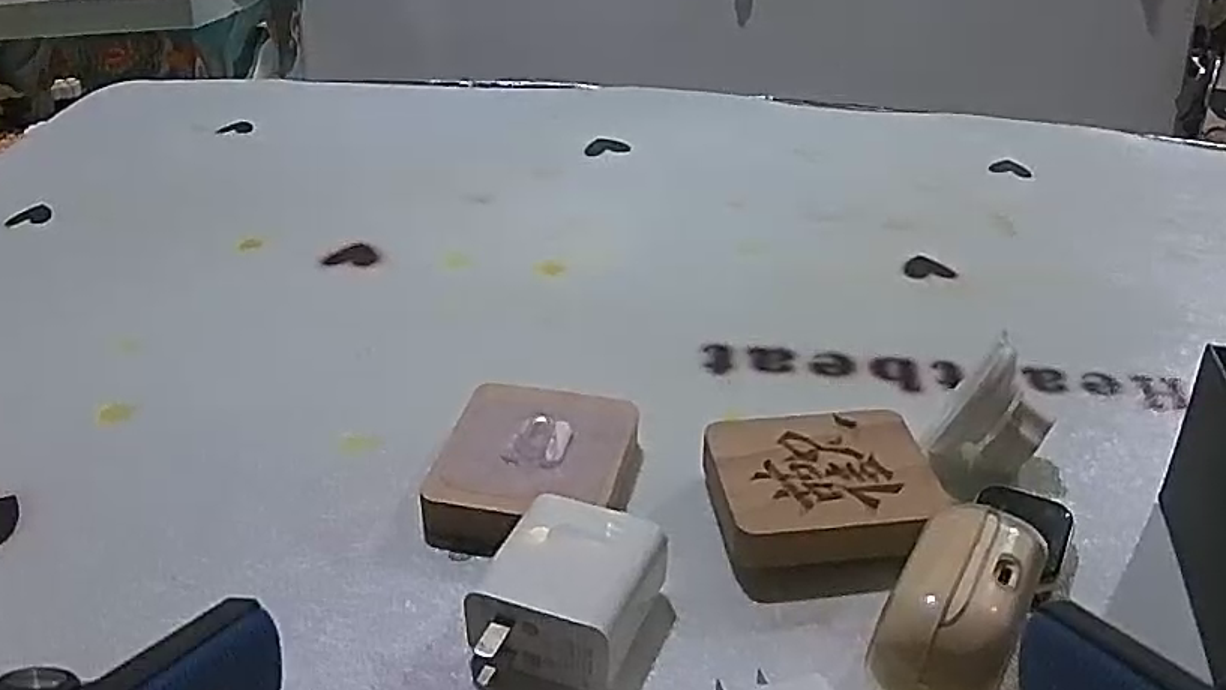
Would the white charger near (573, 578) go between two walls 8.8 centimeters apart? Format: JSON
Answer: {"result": true}
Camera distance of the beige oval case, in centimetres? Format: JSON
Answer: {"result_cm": 28.6}
